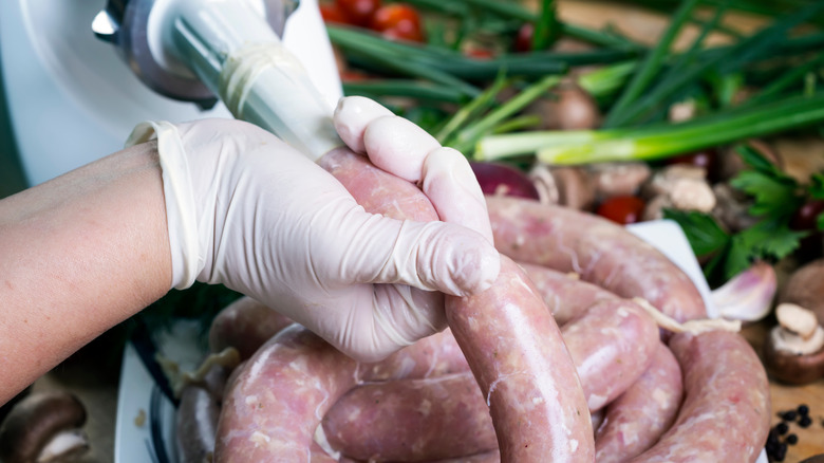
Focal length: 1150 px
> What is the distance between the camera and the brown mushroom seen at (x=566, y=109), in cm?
It's 80 cm away.
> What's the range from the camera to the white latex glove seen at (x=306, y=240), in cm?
Maybe 45 cm.
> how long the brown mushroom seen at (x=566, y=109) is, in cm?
I make the brown mushroom seen at (x=566, y=109) about 5 cm.
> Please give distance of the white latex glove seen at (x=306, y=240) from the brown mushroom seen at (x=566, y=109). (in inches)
Roughly 15 in in a straight line.
